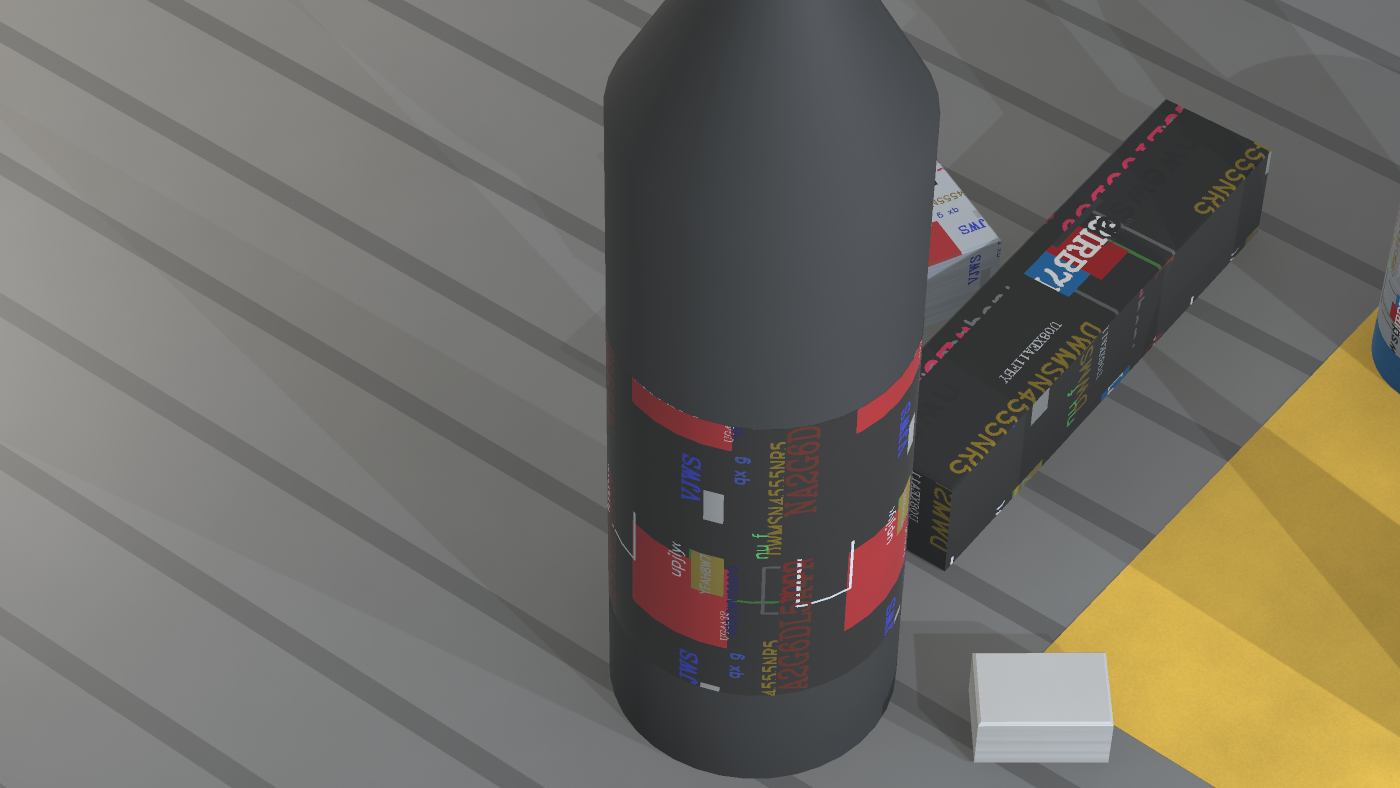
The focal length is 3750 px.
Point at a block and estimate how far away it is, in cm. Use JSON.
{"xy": [1040, 707], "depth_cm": 111.3}
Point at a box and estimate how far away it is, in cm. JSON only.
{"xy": [1074, 317], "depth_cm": 119.4}
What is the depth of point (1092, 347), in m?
1.191
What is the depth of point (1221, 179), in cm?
123.8
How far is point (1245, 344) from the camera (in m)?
1.242
